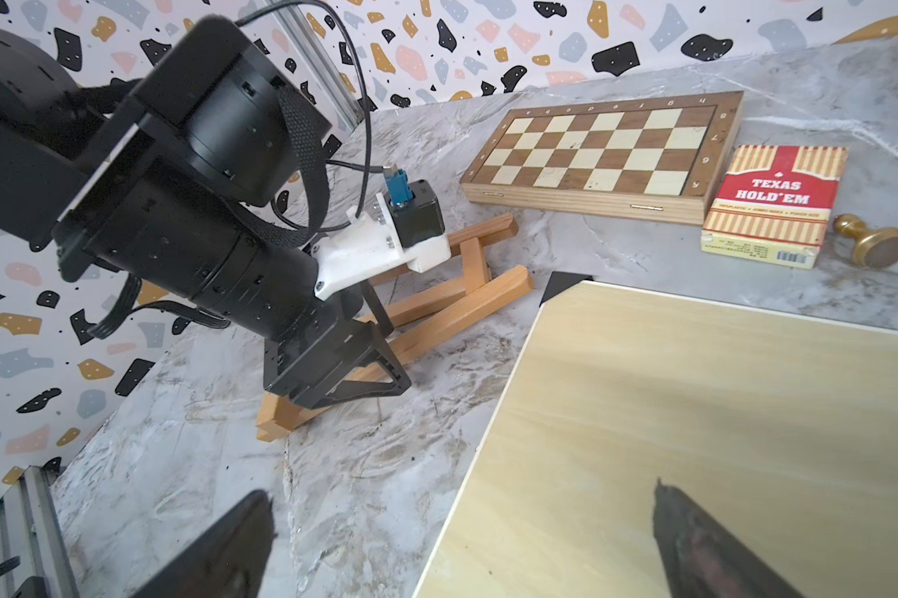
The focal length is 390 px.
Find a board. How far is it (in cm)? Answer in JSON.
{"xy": [632, 157], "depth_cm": 33.7}
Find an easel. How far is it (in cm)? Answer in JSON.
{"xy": [459, 301], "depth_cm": 32.5}
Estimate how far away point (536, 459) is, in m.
0.251
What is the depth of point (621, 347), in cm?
27.3
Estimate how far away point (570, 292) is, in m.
0.313
